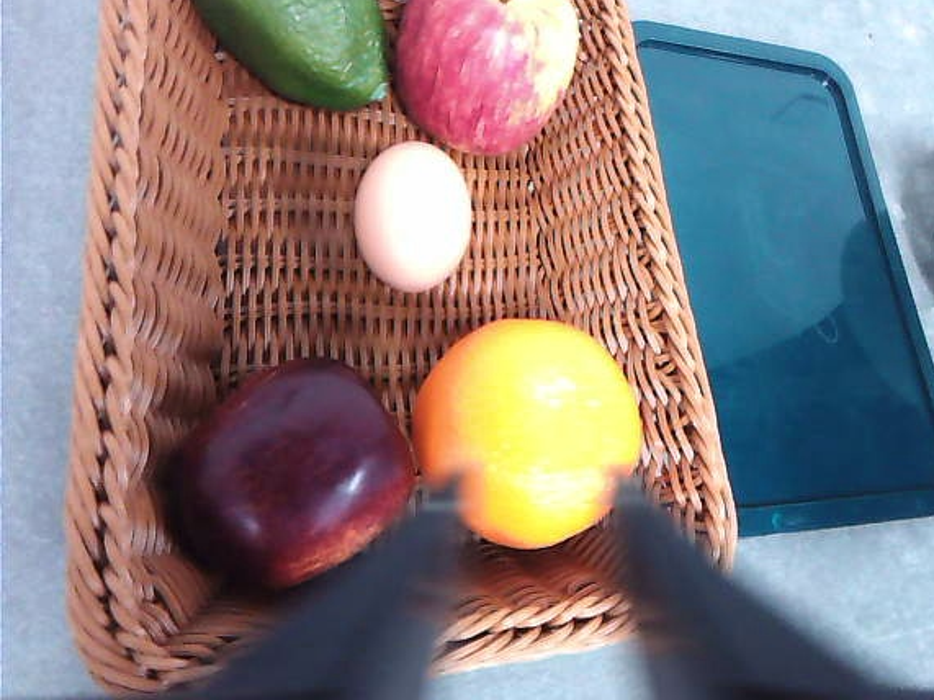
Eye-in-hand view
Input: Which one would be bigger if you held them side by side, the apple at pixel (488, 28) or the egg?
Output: the apple
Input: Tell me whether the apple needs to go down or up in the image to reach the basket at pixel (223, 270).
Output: down
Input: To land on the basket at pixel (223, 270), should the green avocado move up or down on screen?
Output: down
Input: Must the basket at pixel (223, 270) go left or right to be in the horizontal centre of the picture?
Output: right
